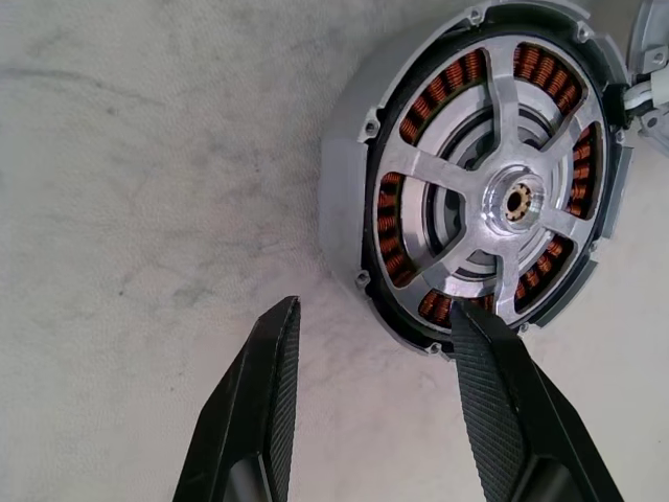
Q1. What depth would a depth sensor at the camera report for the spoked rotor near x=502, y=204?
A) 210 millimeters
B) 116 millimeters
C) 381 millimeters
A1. B

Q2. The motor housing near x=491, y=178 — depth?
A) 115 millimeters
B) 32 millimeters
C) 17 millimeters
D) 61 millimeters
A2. A

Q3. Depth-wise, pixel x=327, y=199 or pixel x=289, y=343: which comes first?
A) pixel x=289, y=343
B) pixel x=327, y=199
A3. A

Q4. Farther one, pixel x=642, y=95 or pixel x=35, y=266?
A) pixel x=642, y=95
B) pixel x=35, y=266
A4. A

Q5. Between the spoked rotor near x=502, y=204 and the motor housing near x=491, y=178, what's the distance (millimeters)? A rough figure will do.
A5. 8 millimeters.

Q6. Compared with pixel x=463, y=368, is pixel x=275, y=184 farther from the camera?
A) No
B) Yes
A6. B

